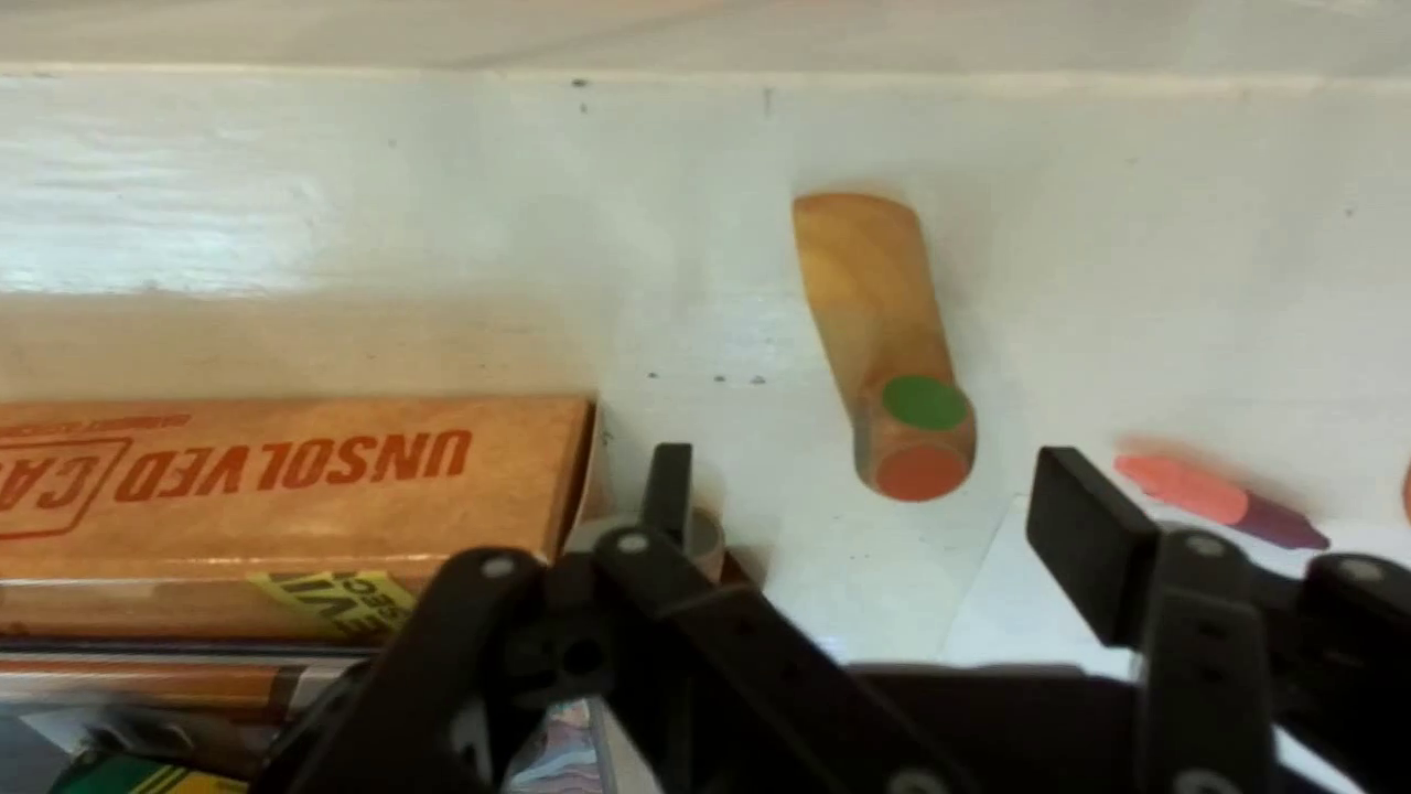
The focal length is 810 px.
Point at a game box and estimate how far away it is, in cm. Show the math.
Pixel: (486, 462)
Endpoints: (295, 399), (299, 643)
Apparent size = √((299 - 295)² + (643 - 399)²) = 244 px
True size ≈ 5.7 cm
Depth = focal length · true size / apparent size = 810 · 5.7 / 244 = 18.9 cm
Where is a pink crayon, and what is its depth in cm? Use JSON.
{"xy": [1212, 495], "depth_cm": 20.6}
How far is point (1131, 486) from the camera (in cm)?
21.5
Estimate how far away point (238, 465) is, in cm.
17.9
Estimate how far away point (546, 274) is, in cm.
17.6
